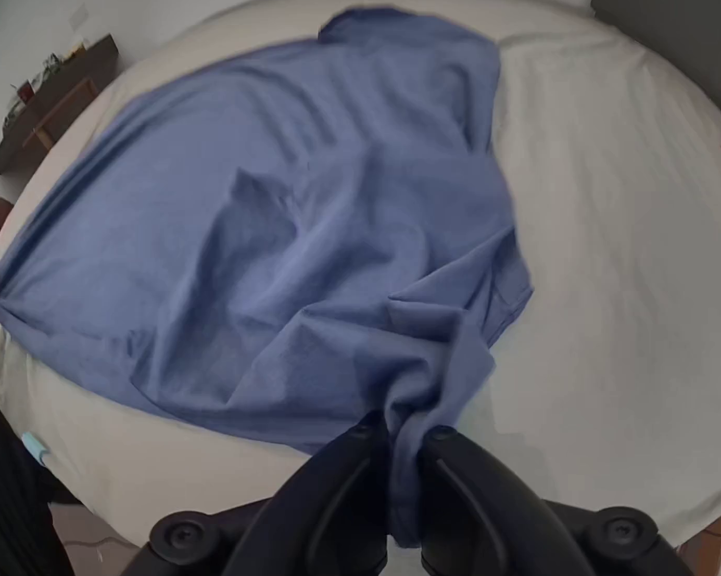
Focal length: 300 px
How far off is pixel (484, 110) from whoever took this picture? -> 0.207 m.
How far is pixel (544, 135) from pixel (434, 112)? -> 0.097 m.
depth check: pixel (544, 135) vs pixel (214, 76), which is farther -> Pixel (214, 76).
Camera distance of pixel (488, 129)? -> 0.199 m.
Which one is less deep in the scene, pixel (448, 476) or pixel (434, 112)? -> Pixel (448, 476).
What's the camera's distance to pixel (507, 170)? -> 0.187 m.
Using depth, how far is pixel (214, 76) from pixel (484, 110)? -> 0.380 m.
